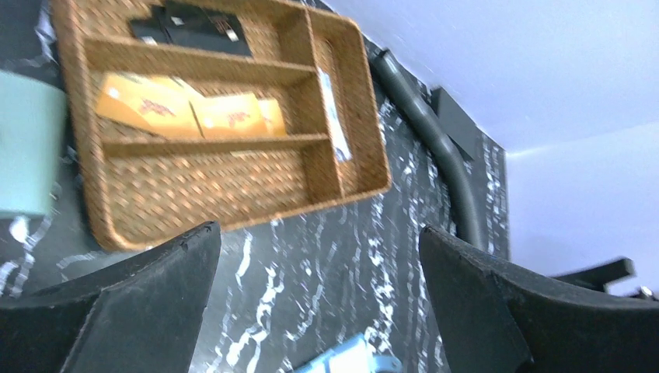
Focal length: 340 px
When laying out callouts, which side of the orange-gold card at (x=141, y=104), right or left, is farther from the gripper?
Left.
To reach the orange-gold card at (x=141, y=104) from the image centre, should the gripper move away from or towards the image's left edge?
Towards.
